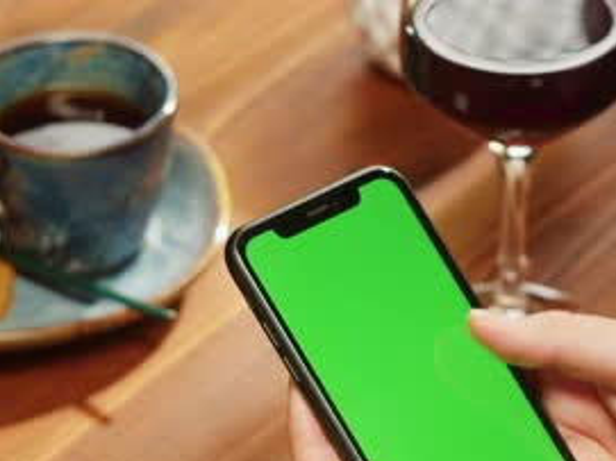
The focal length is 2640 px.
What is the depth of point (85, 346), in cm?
99.3
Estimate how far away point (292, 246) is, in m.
0.86
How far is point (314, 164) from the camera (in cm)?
107.8
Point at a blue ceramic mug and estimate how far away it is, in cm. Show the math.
Position in the image: (62, 148)
Edges: (1, 244), (135, 42)
Size in pixels = sqrt((135 - 1)**2 + (244 - 42)**2) = 242 px
Real size ~ 9.2 cm
Distance from the camera = focal length * real size / size in pixels = 2640 * 9.2 / 242 = 100.4 cm
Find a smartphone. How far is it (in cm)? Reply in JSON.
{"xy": [419, 387], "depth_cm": 86.8}
